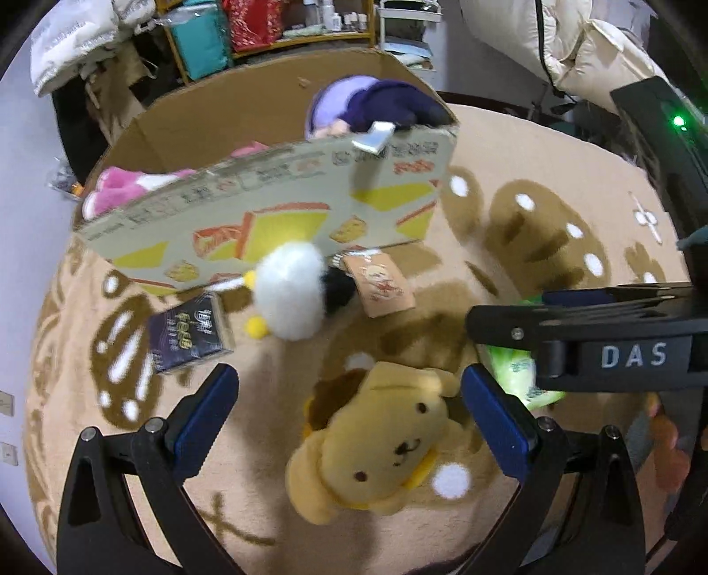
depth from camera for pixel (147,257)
It's about 147 millimeters away.
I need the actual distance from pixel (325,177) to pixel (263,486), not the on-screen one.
194 millimeters or so.
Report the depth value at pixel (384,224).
185 millimeters from the camera.
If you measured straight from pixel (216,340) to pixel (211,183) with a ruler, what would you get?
Roughly 103 millimeters.
